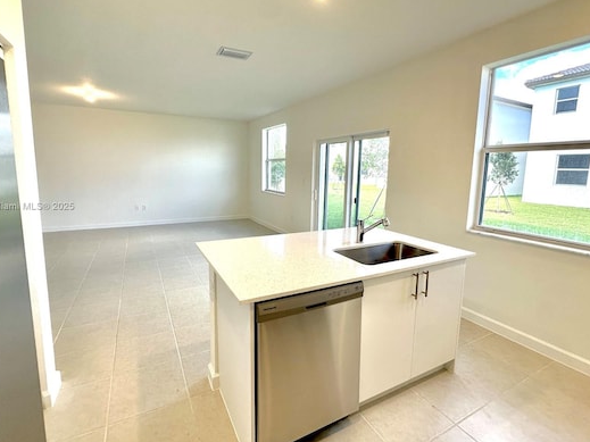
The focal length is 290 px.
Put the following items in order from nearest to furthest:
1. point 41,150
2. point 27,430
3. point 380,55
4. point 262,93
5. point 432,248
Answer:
point 27,430 < point 432,248 < point 380,55 < point 262,93 < point 41,150

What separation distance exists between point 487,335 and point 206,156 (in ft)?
21.4

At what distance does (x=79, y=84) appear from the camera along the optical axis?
4.17 metres

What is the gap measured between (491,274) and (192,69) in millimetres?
3951

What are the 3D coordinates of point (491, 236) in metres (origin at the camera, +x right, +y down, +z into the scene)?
(1.75, 0.13, 2.59)

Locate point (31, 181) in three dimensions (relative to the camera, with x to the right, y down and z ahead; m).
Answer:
(-1.47, -0.23, 1.58)

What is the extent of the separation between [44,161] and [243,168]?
4164 millimetres

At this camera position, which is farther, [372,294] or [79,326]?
[79,326]

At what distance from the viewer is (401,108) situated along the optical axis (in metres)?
3.27

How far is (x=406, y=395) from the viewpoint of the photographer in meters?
1.90

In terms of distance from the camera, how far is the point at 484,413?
5.84 ft

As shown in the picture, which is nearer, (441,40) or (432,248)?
(432,248)

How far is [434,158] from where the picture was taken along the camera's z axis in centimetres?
297

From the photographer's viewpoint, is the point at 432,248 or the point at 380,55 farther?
the point at 380,55

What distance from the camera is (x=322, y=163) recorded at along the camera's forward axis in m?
4.94

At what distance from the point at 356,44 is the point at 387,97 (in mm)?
882

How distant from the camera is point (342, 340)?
1.50 metres

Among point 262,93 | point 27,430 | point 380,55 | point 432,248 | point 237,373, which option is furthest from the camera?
point 262,93

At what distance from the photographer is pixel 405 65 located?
124 inches

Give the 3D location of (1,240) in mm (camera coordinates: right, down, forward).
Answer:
(-850, 54, 829)

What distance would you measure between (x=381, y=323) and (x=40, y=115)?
7.27m

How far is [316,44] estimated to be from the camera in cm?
278

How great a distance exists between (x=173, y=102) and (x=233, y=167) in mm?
2419
